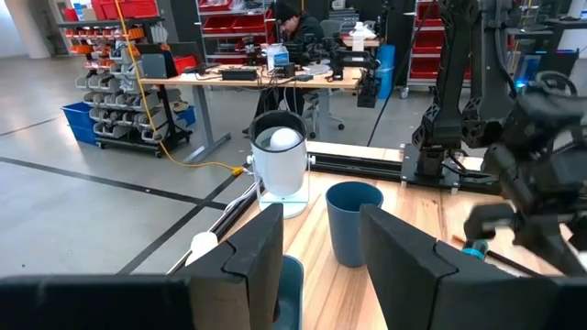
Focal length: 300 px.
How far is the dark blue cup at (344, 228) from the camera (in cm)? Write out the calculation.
Actual span: about 12.7 cm
Opposite edges: (336, 257), (359, 181)
Span in the image = sqrt((359 - 336)^2 + (257 - 181)^2) = 79 px
Distance from the camera = focal length * actual span / span in the image = 300 * 12.7 / 79 = 48.2 cm
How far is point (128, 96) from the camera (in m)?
2.709
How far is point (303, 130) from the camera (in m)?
0.541
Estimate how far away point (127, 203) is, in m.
2.197
